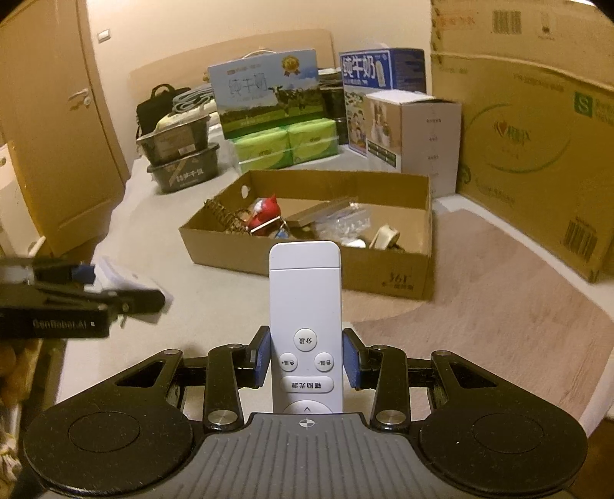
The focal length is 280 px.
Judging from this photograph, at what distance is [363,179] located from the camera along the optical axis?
0.458 metres

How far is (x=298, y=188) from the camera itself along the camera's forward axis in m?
0.513

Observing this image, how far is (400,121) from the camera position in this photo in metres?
0.384

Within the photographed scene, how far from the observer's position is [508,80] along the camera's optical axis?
0.907 ft

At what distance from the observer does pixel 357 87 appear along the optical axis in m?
0.576

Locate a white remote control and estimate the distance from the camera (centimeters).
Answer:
(304, 307), 13.5 centimeters

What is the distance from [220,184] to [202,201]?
3.60 inches

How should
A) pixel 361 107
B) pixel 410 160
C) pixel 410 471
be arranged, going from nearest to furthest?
1. pixel 410 471
2. pixel 410 160
3. pixel 361 107

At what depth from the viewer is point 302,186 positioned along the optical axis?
0.508m

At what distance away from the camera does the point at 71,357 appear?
291 mm

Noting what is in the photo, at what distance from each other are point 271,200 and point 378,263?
0.221 metres

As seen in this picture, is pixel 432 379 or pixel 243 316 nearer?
pixel 432 379

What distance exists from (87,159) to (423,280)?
200.1 centimetres

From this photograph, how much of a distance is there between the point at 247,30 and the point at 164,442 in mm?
1995

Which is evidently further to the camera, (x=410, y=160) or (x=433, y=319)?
(x=410, y=160)

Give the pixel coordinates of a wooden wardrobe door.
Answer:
(50, 134)

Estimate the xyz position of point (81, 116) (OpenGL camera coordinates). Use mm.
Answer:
(-1402, 929, -1182)

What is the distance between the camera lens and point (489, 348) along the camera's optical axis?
24.3 cm

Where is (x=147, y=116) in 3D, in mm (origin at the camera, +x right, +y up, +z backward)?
(-907, 849, -1291)
